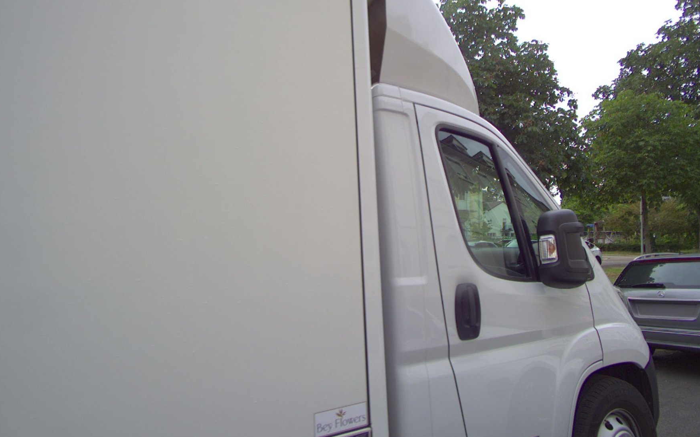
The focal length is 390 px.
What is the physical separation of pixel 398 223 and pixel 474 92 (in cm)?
99

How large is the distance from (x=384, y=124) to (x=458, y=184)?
429 mm

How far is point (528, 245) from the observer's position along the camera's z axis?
1.77 m

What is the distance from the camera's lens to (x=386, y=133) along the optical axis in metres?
1.41

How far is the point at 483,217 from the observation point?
164 cm

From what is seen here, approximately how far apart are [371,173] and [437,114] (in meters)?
0.50

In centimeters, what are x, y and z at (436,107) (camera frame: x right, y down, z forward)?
(40, -49, 178)

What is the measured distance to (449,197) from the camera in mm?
1682

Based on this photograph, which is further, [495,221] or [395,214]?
[495,221]

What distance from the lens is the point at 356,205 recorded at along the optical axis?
47.1 inches

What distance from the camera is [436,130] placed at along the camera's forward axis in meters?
1.65

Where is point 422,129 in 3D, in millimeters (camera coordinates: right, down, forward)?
(291, -341, 1560)

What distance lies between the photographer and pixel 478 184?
65.6 inches

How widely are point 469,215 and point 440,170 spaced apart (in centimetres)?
22

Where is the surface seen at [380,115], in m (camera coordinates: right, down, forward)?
(0.11, -0.35, 1.40)

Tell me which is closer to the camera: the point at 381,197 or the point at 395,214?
the point at 381,197

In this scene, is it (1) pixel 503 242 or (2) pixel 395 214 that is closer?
(2) pixel 395 214

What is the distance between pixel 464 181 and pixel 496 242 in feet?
2.03

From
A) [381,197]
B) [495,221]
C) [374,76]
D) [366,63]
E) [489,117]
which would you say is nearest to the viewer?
[381,197]

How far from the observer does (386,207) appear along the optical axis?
4.61 ft

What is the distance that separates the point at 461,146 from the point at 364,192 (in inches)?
23.6

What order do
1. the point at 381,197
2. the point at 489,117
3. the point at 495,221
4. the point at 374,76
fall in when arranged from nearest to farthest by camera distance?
the point at 381,197
the point at 374,76
the point at 495,221
the point at 489,117

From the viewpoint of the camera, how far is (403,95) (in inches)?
62.4
